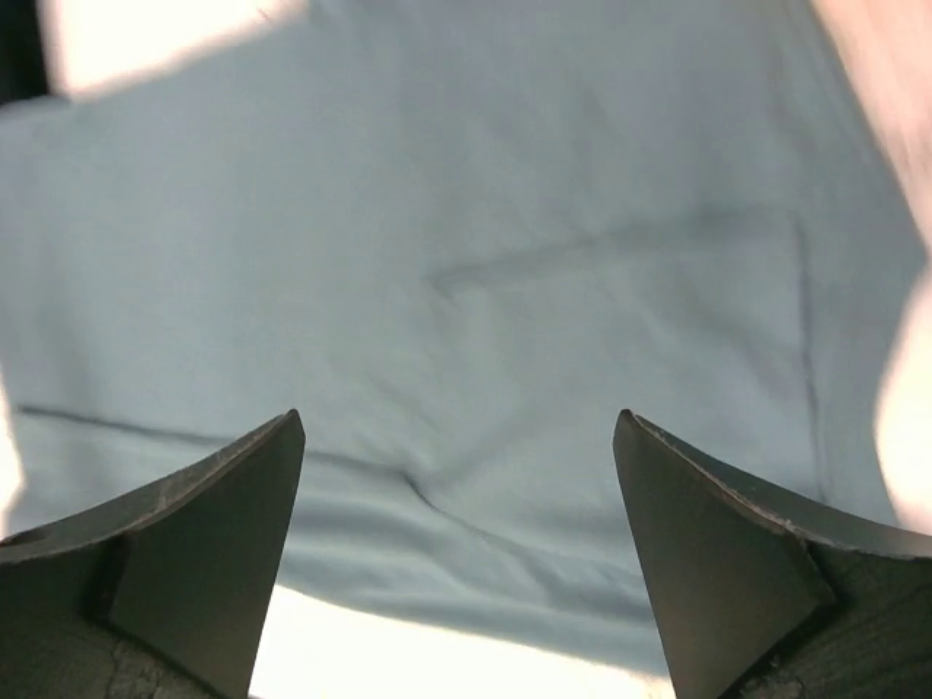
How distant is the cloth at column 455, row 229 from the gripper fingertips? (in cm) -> 18.6
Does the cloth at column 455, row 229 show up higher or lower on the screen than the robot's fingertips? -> higher
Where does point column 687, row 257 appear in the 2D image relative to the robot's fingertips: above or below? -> above
